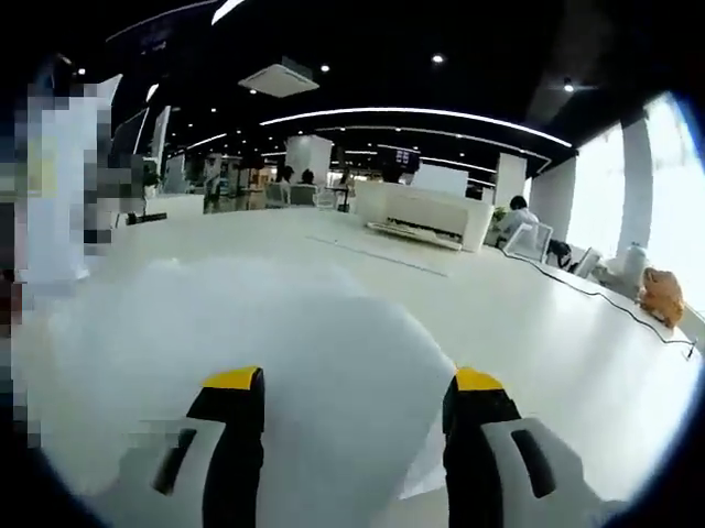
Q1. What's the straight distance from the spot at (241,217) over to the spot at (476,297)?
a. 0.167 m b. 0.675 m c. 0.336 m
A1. b

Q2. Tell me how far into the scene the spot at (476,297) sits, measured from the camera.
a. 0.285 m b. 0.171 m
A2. a

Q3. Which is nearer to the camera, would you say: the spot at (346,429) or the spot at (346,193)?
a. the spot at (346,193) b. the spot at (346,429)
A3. b

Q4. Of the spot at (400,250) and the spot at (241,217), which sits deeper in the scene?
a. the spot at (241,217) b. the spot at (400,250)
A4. a

